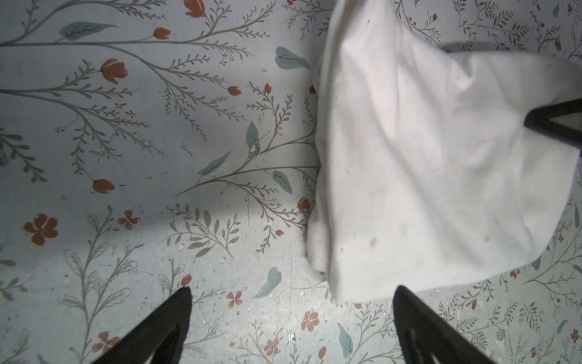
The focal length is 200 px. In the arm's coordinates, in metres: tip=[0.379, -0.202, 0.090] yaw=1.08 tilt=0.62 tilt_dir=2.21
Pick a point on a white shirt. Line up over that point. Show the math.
White shirt: at (440, 173)
Going straight down, the gripper lands at: (262, 257)
Offset right in the picture ≈ 0.176 m
Offset up in the picture ≈ 0.067 m
Picture right, in the arm's axes = (cos(yaw), sin(yaw)) = (cos(1.08), sin(1.08)) = (0.471, 0.882)
Picture up, in the arm's axes = (-sin(yaw), cos(yaw)) = (-0.882, 0.471)
Move = offset right * picture right + offset up * picture up = 0.176 * (0.471, 0.882) + 0.067 * (-0.882, 0.471) = (0.024, 0.187) m
Goal = tip + move = (0.379, -0.202) + (0.024, 0.187) = (0.403, -0.015) m
Length of the move = sqrt(0.024^2 + 0.187^2) = 0.189 m
Lined up already (within 0.02 m)? 0.189 >= 0.02, so no
